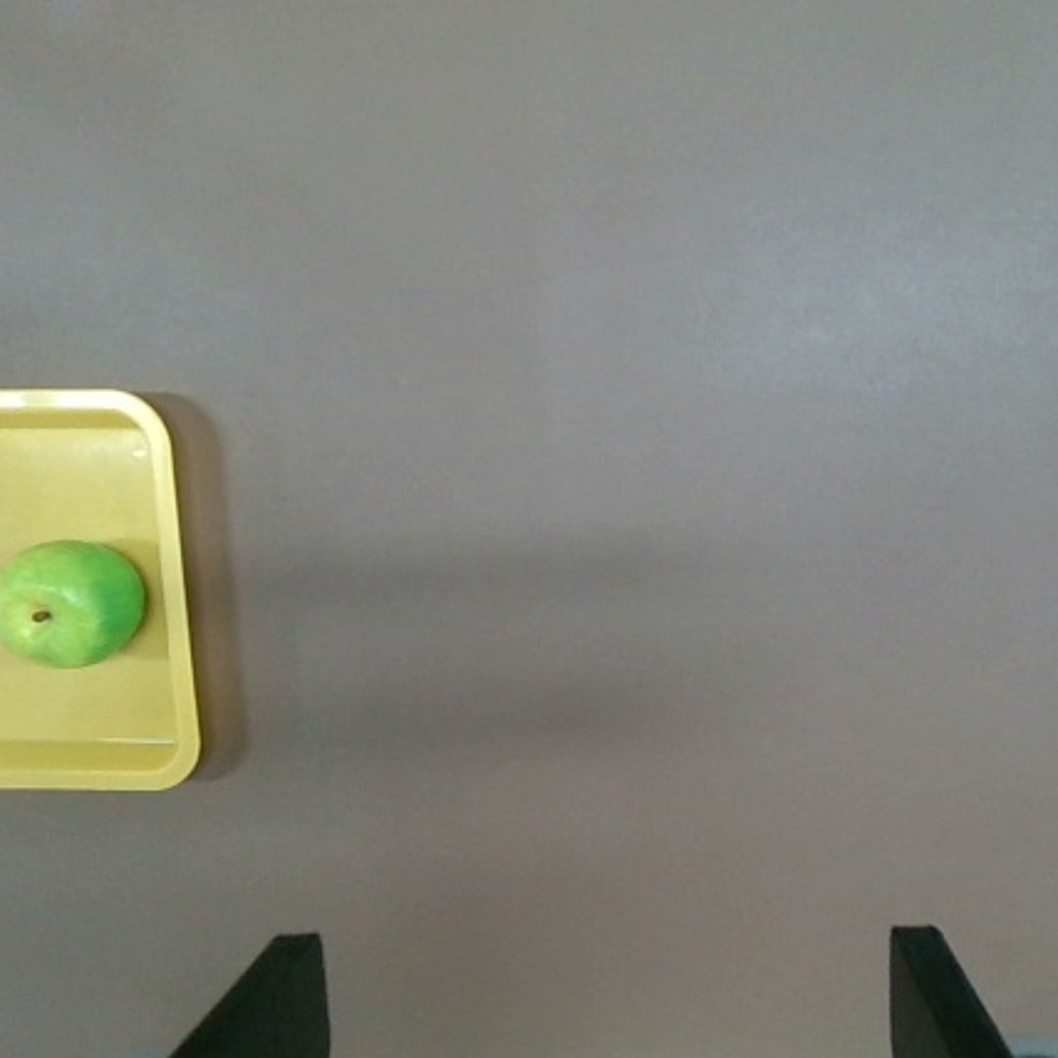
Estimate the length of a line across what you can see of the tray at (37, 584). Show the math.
Real size ≈ 26.4 cm
Edges: (37, 392), (37, 786)
Size in pixels = 786 − 392 = 394 px
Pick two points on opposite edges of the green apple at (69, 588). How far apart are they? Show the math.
Real size ≈ 7.9 cm
Edges: (69, 541), (69, 667)
Size in pixels = 667 − 541 = 126 px
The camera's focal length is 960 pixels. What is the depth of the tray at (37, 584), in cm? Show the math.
Depth = focal length × real size ÷ size in pixels = 960 × 26.4 ÷ 394 = 64.3 cm
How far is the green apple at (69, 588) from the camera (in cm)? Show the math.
Depth = focal length × real size ÷ size in pixels = 960 × 7.9 ÷ 126 = 60.2 cm
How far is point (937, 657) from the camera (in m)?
0.623
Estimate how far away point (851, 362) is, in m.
0.588
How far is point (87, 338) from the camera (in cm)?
61.0
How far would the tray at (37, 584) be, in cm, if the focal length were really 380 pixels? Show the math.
Depth = focal length × real size ÷ size in pixels = 380 × 26.4 ÷ 394 = 25.5 cm
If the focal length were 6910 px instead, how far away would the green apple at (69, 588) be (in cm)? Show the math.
Depth = focal length × real size ÷ size in pixels = 6910 × 7.9 ÷ 126 = 433.2 cm
